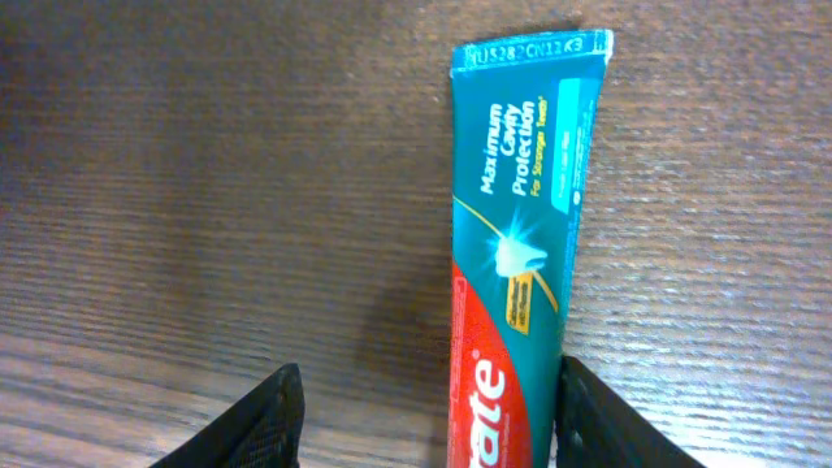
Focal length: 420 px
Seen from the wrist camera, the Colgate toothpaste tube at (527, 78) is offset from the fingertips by 0.9 in right.
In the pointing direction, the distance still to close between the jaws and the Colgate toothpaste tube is 0.9 in.
